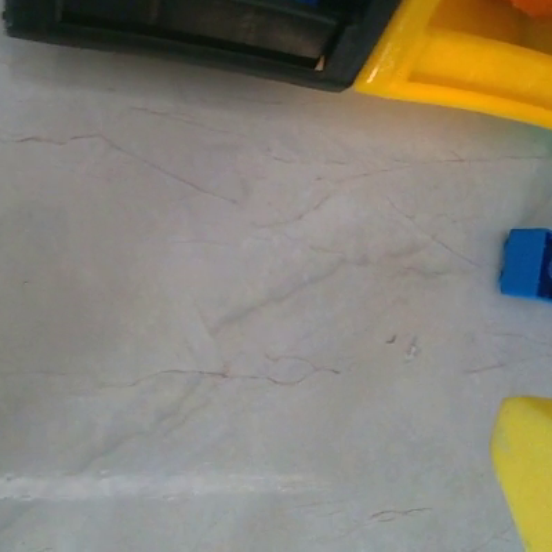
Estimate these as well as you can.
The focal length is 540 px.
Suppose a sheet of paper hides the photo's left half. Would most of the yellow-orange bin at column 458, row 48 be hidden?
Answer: no
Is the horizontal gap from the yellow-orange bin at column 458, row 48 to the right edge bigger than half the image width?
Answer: no
